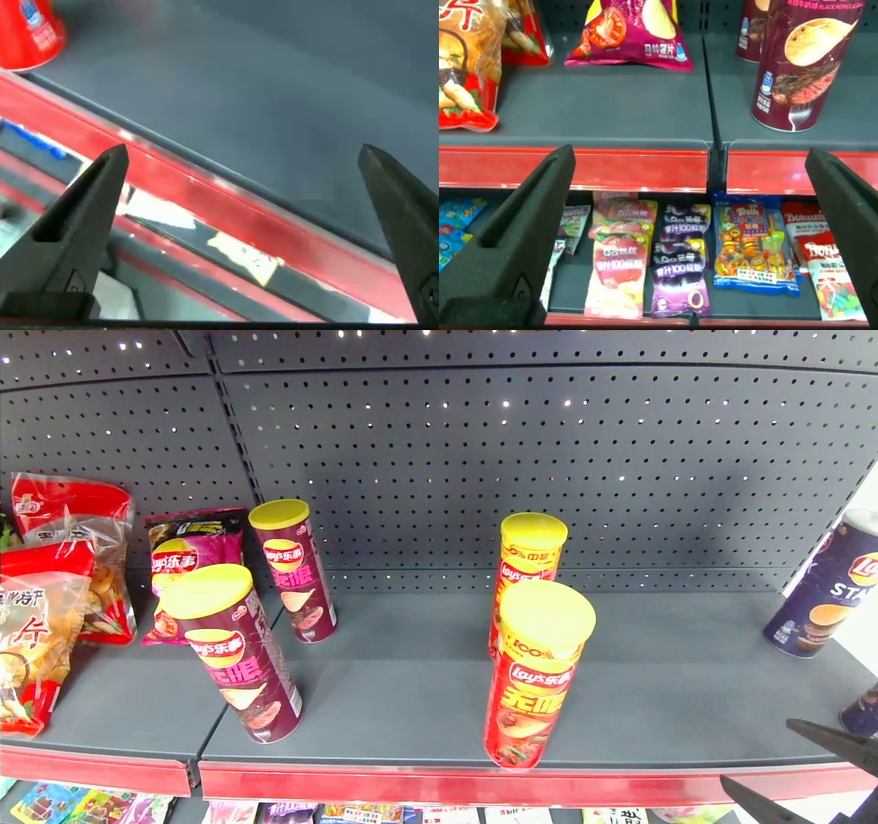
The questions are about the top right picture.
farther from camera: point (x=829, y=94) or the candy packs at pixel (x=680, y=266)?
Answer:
the candy packs at pixel (x=680, y=266)
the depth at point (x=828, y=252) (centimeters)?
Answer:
59.4 centimeters
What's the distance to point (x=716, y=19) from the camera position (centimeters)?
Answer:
46.0 centimeters
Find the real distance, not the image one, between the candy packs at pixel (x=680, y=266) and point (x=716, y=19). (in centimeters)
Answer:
45.1 centimeters
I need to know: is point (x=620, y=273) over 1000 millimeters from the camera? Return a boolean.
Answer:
false
